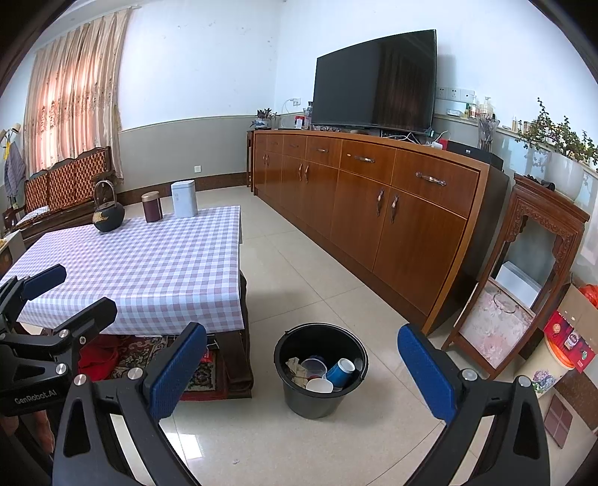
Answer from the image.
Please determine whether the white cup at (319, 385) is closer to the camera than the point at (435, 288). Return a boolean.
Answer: True
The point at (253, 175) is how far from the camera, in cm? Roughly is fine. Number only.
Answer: 246
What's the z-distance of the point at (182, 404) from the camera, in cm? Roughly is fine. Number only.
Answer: 57
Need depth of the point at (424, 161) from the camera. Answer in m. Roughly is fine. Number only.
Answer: 0.72
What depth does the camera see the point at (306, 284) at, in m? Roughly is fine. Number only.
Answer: 1.19
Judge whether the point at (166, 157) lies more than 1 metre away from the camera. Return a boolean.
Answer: True
